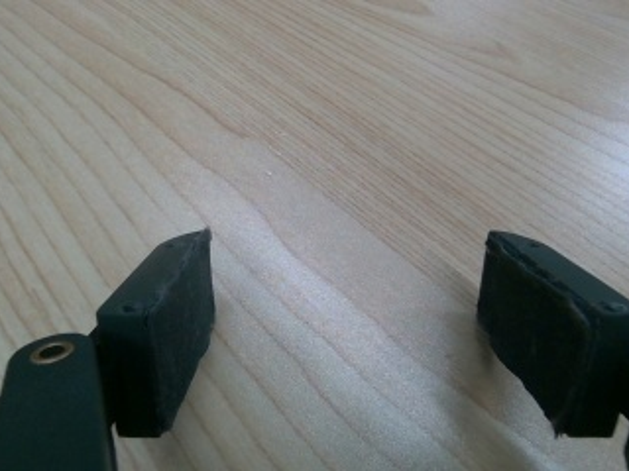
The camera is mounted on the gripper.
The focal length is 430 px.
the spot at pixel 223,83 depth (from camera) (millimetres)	148
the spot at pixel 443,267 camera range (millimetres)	112
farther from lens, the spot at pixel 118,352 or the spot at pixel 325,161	spot at pixel 325,161
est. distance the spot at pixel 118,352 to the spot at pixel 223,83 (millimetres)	111
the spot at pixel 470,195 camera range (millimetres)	124
